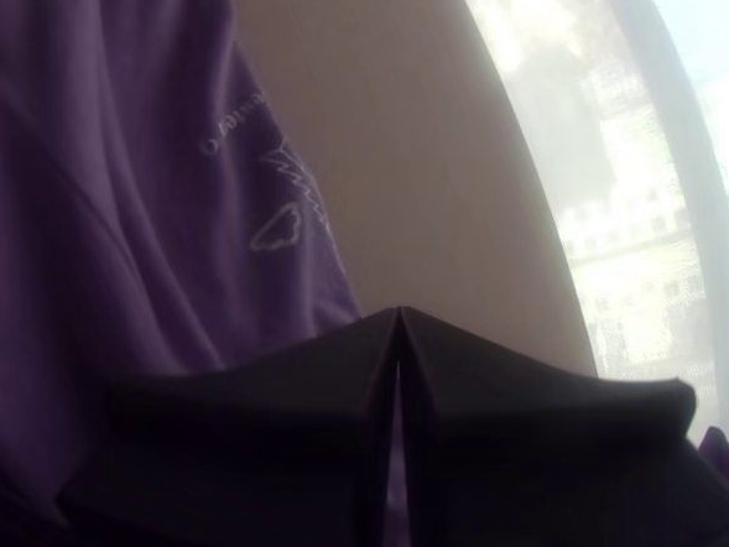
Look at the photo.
Prompt: please estimate depth for the shirt @ <55, 208>
Response: The depth is 77 mm.

Prompt: please estimate depth for the point at <588, 251>
Response: The depth is 486 mm.

Prompt: please estimate depth for the point at <650, 264>
Response: The depth is 448 mm.

Prompt: please estimate depth for the point at <572, 286>
Response: The depth is 372 mm.

Prompt: please estimate depth for the point at <708, 391>
Response: The depth is 431 mm.

